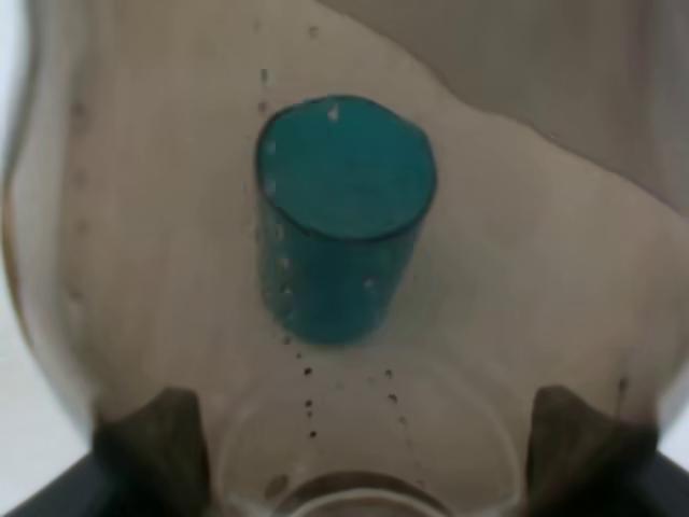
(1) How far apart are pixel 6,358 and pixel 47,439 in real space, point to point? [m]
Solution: Around 0.040 metres, point to point.
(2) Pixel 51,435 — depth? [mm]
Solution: 265 millimetres from the camera.
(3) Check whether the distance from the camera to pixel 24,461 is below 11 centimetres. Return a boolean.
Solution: false
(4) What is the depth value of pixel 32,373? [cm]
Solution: The depth is 27.4 centimetres.
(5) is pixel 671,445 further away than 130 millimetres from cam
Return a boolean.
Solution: true
